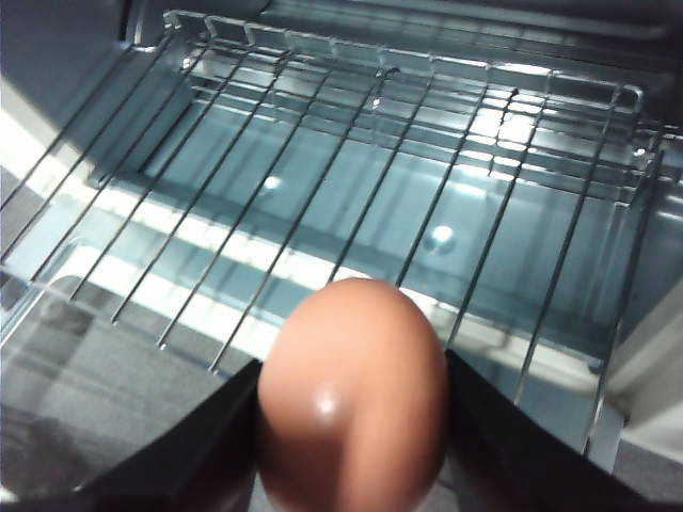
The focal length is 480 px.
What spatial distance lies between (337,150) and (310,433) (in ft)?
0.675

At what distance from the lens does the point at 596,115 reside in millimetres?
233

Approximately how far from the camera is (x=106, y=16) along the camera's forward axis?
24.8 centimetres

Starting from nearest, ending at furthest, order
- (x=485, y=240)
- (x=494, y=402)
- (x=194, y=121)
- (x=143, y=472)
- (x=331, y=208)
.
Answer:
(x=143, y=472) < (x=494, y=402) < (x=485, y=240) < (x=331, y=208) < (x=194, y=121)

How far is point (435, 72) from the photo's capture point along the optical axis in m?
0.254

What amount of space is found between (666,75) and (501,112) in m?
0.072

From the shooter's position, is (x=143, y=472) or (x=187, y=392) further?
(x=187, y=392)

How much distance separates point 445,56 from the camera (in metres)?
0.249

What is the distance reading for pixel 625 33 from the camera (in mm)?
231

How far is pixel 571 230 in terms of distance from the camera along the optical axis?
0.720 ft

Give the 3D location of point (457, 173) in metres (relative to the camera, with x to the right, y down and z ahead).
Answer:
(0.056, -0.043, 0.252)

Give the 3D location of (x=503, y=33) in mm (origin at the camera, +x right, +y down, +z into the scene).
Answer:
(80, -115, 252)

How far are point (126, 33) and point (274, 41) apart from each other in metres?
0.079

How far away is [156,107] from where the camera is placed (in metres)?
0.289

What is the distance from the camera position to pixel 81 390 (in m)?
0.253

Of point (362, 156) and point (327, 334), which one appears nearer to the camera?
point (327, 334)

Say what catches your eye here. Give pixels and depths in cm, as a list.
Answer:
- egg [352,389]: 8.6 cm
- rack [352,181]: 26.3 cm

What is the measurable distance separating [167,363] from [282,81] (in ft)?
0.568
